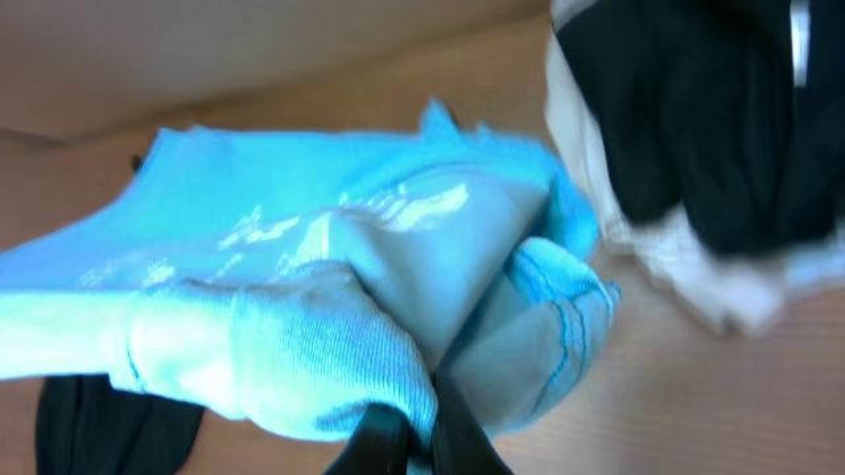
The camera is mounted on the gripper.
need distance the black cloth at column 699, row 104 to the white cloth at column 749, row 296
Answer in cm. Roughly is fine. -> 12cm
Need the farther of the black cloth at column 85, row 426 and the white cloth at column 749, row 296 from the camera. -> the black cloth
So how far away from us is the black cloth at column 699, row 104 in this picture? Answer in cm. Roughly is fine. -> 24cm
